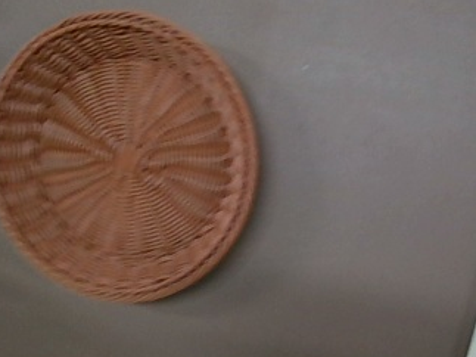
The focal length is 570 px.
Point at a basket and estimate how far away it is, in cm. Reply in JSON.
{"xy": [121, 145], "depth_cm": 61.6}
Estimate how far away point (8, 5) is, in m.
0.62
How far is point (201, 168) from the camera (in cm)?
60.9
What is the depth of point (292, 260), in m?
0.63
